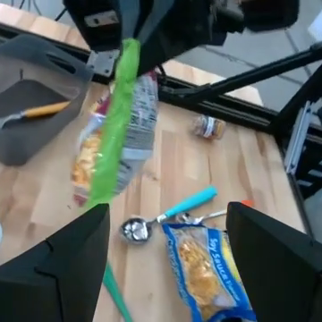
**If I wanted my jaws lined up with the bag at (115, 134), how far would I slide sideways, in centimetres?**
left: 3.0 centimetres

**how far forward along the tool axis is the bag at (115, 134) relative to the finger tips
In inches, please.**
approximately 3.8 inches

